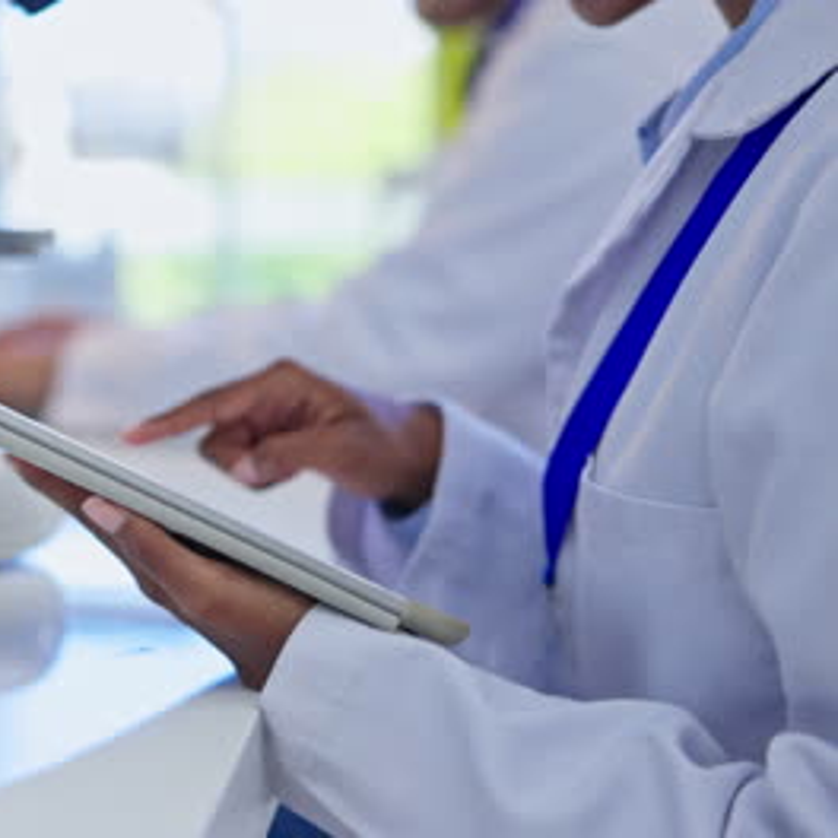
Operator: What's the depth to the lab coat lapel seen at (604,271)?
1: 38 inches
2: 15 inches
3: 24 inches
Robot: 1
Operator: Taking 20 inches as the threshold, is the white tablet seen at (147,499) beyond it from the camera?
1: No
2: Yes
Robot: 2
Operator: I need the depth offset of the spot at (484,182) relative to the spot at (598,642), please.
1: 20 inches
2: 9 inches
Robot: 1
Operator: Please tell me whether the spot at (528,258) or the spot at (544,665) is farther from the camera.
1: the spot at (528,258)
2: the spot at (544,665)
Robot: 1
Operator: Judging from the image, how far is the white tablet seen at (147,499) from the lab coat lapel seen at (604,271)?
1: 10 inches
2: 33 inches
3: 19 inches
Robot: 1
